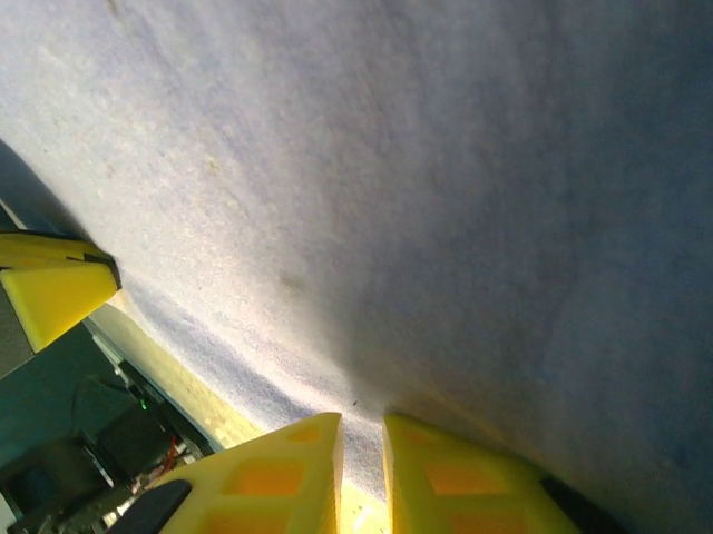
If I'm looking through this camera, how far away is the cloth @ (x=423, y=189)?
a) 2.2 inches
b) 1.0 inches
c) 1.5 inches
Answer: a)
Give me the direct distance from the spot at (x=237, y=455) to the cloth @ (x=423, y=189).
a) 8.6 inches
b) 4.2 inches
c) 1.0 inches
d) 2.0 inches
Answer: d)
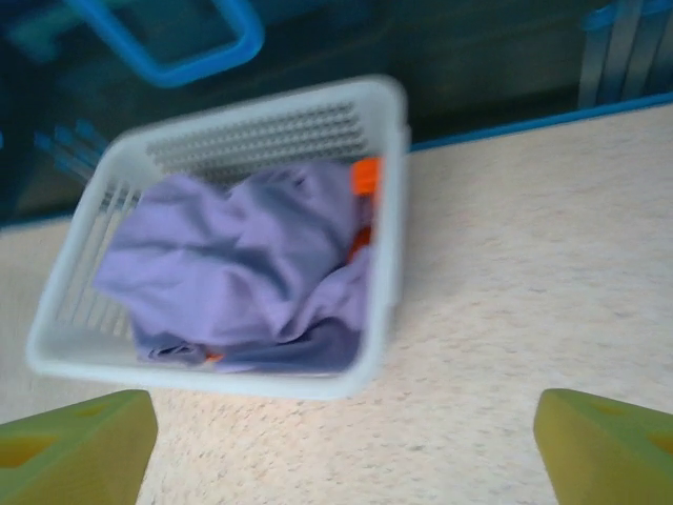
If I'm looking through this camera, how far away is the purple shirt @ (x=243, y=262)?
a) 7.5 inches
b) 12.1 inches
Answer: b)
Give me the direct distance from the spot at (x=128, y=278) to the spot at (x=616, y=98).
a) 30.7 inches
b) 11.3 inches
c) 18.6 inches
Answer: c)
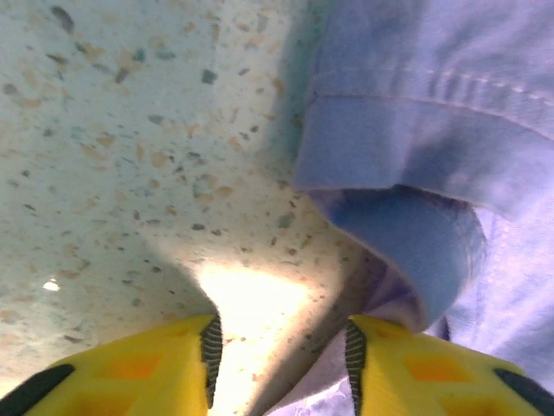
If I'm looking through this camera, how far away is the spot at (x=442, y=277)?
a) 4.9 inches
b) 1.7 inches
c) 8.3 inches
d) 2.9 inches
Answer: d)
Give me the direct distance from the spot at (x=442, y=277) to the lavender cloth @ (x=433, y=87).
a) 1.6 inches
b) 6.3 inches
c) 3.2 inches
d) 0.8 inches
Answer: a)
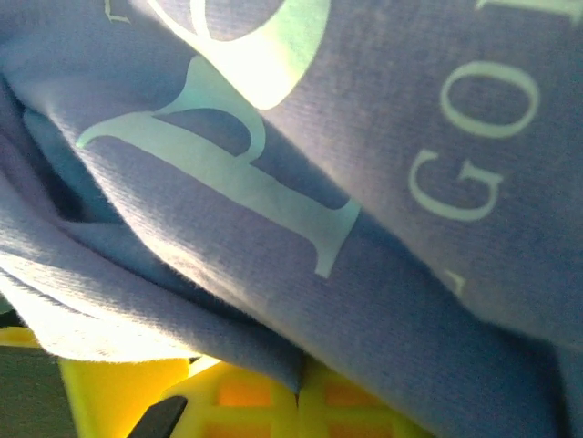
If I'm looking through this camera, how far away is the spot at (x=381, y=379)?
a) 2.1 inches
b) 1.0 inches
Answer: a)
Give me the direct distance from the cloth @ (x=383, y=301) to the spot at (x=76, y=381).
a) 3.9 inches
b) 2.3 inches
Answer: a)
